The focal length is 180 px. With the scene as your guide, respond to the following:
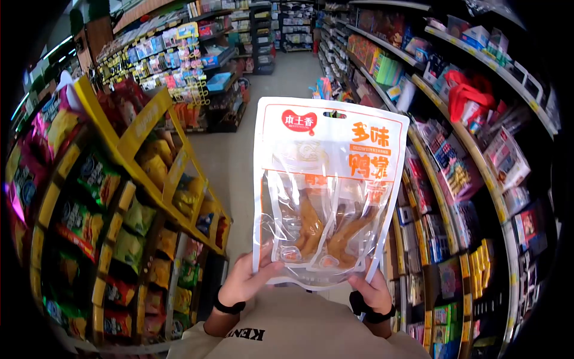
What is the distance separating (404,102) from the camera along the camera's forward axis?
910mm

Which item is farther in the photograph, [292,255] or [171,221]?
[171,221]

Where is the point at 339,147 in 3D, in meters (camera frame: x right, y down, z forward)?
(0.062, -0.034, 0.208)

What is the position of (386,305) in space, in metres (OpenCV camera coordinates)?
(0.178, 0.229, 0.228)

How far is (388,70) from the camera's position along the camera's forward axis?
1.14m

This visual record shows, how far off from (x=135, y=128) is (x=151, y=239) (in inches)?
16.26

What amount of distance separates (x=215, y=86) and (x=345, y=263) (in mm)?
2031

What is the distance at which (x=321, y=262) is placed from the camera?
23.3 centimetres

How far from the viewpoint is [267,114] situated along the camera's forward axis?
0.21 meters

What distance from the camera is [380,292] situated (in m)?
0.22

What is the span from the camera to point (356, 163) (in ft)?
0.68

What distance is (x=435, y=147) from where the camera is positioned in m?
0.66

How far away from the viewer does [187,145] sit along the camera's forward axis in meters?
0.79

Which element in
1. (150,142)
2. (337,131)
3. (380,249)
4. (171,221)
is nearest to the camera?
(337,131)

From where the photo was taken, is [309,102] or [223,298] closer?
[309,102]

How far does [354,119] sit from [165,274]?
0.90 m

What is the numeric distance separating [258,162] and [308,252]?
0.442 ft

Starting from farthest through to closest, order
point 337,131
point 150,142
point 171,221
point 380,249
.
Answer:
point 171,221 > point 150,142 > point 380,249 > point 337,131

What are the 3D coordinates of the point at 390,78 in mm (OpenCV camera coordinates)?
(852, -801, 1170)

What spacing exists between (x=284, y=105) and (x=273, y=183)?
97mm

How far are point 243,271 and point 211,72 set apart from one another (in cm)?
213.7

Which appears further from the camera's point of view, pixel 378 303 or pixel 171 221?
pixel 171 221

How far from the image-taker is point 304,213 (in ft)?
0.73
